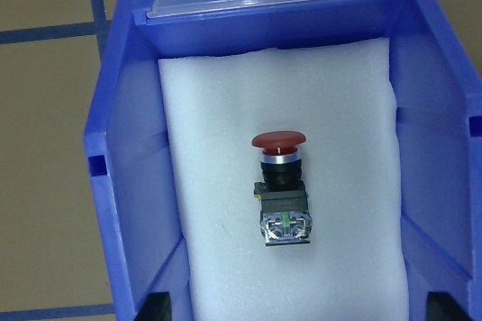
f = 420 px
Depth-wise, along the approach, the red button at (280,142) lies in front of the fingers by 5.0in.
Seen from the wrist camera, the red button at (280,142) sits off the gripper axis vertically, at 1.9in up.
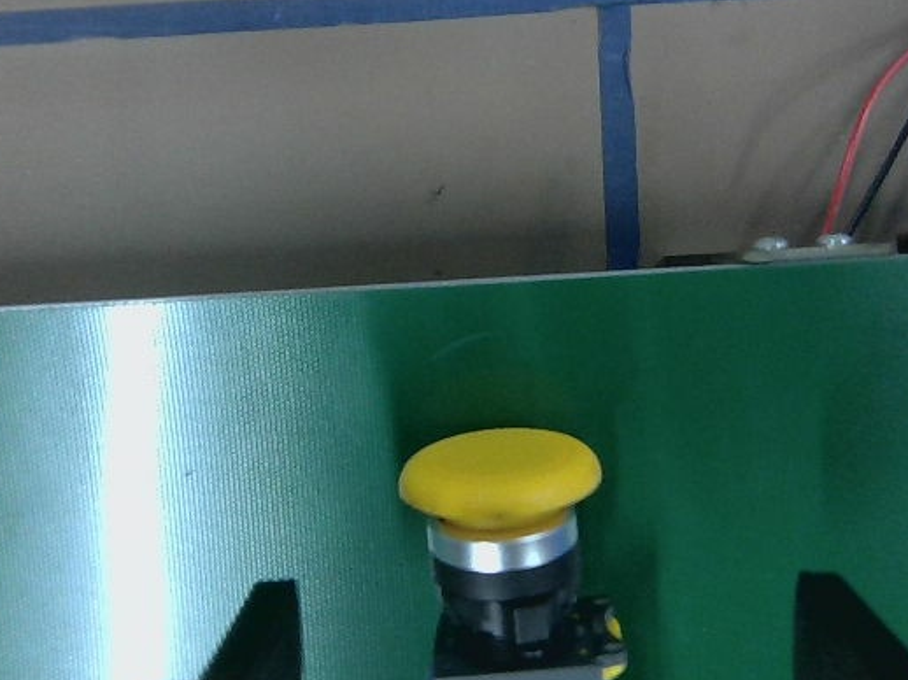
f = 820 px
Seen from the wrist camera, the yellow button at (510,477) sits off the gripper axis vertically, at 0.9in up.
